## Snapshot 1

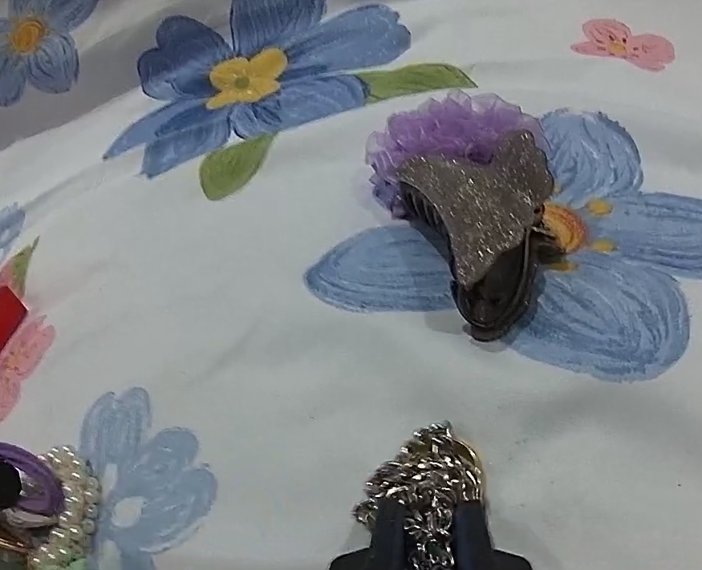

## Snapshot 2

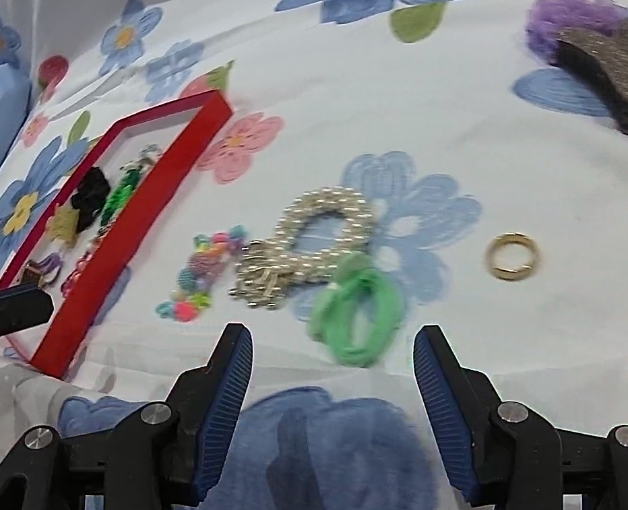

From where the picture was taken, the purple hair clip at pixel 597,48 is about 0.183 metres away.
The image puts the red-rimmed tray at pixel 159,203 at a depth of 0.317 metres.
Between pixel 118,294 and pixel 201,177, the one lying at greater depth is pixel 201,177.
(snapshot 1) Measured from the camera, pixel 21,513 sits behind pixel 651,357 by 0.021 metres.
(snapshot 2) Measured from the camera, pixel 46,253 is 0.396 metres away.
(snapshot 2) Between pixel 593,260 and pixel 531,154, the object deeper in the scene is pixel 531,154.
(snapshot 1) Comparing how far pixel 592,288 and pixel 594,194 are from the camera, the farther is pixel 594,194.
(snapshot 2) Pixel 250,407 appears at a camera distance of 0.163 metres.
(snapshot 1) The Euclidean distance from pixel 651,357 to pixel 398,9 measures 0.387 metres.
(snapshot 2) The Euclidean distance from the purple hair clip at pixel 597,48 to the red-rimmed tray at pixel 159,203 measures 0.334 metres.
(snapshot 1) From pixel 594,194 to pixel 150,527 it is 0.220 metres.
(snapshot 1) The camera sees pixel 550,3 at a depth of 0.352 metres.
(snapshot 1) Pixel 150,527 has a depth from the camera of 0.144 metres.
